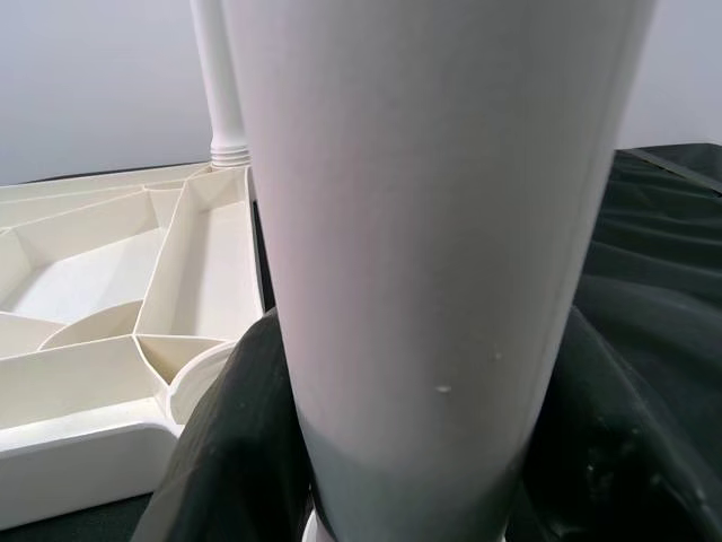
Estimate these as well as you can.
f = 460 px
(1) At what distance from the camera does the spot at pixel (661, 305) appear? (in cm) Use a full sentence.
Solution: In camera coordinates, the spot at pixel (661, 305) has a depth of 25.3 cm.
(2) I'd like the distance from the camera to the spot at pixel (450, 106). (in cm) Use a full sentence.
Solution: Looking through the camera, the spot at pixel (450, 106) is about 4.5 cm away.
(3) I'd like the distance from the camera to the spot at pixel (499, 475). (in cm) Use a full sentence.
Solution: The distance from the camera to the spot at pixel (499, 475) is 6.0 cm.
(4) Tell me how far it is between the spot at pixel (317, 487) and the spot at pixel (499, 475). (in cm) Use a full sentence.
Solution: Going straight from the spot at pixel (317, 487) to the spot at pixel (499, 475) covers 2.6 cm.
(5) How far apart are the spot at pixel (512, 419) and the spot at pixel (450, 106) in real space, point to point? (in cm) Use a full sentence.
Solution: Taking depth into account, the spot at pixel (512, 419) and the spot at pixel (450, 106) are 3.8 cm apart.
